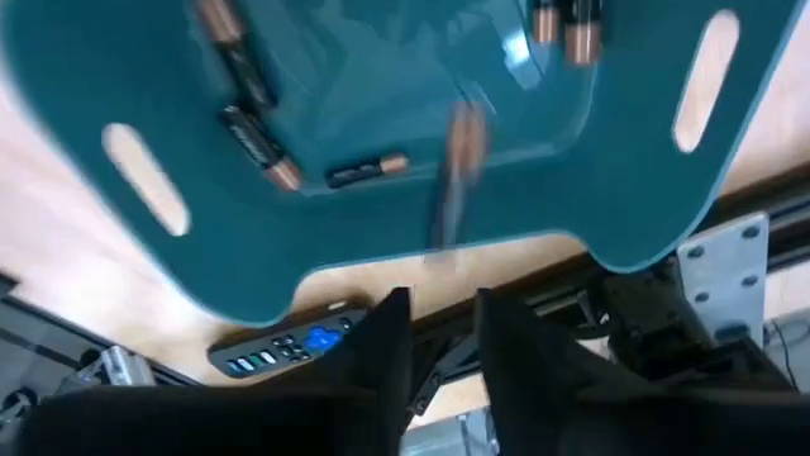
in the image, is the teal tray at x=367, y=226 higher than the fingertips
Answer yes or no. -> Yes.
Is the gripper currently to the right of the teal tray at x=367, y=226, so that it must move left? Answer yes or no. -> yes
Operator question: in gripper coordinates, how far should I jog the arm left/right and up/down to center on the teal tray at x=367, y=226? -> 3.3 centimetres left, 2.1 centimetres down.
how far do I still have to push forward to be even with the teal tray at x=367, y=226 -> 11.5 centimetres.
